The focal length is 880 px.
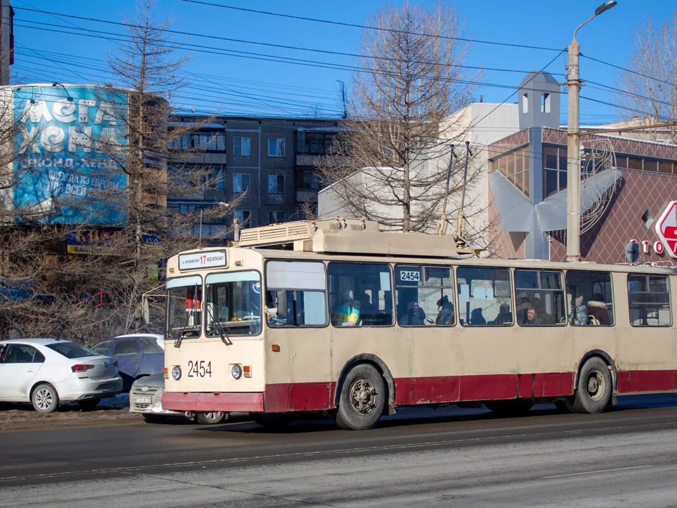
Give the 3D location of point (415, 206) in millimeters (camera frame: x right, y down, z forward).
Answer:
(2838, -1771, 32338)

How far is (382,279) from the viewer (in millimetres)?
14405

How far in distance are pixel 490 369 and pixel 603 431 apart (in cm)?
262

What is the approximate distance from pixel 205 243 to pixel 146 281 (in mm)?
3667

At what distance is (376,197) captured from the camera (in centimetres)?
2967

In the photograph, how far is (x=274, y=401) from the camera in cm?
1291

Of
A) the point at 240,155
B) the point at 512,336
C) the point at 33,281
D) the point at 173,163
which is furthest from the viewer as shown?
the point at 240,155

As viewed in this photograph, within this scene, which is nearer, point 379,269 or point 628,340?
point 379,269

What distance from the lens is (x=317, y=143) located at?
237ft

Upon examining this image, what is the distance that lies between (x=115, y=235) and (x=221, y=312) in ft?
58.0

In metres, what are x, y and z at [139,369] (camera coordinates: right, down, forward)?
(-4.67, 2.70, 20.60)

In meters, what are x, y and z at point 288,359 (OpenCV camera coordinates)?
(-0.75, 1.57, 13.11)

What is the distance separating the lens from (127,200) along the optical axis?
30.3 m

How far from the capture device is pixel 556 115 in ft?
138

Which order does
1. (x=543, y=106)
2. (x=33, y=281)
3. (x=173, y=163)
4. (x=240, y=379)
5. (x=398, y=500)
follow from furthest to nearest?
(x=543, y=106), (x=173, y=163), (x=33, y=281), (x=240, y=379), (x=398, y=500)

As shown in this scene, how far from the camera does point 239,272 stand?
524 inches

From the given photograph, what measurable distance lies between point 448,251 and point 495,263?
3.32 ft

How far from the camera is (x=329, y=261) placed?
13863 millimetres

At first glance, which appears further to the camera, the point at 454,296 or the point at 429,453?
the point at 454,296

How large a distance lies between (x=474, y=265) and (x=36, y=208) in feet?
59.0

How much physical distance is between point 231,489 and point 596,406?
1034 centimetres

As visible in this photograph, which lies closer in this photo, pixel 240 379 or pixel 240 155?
pixel 240 379

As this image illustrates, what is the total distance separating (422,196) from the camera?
100 ft
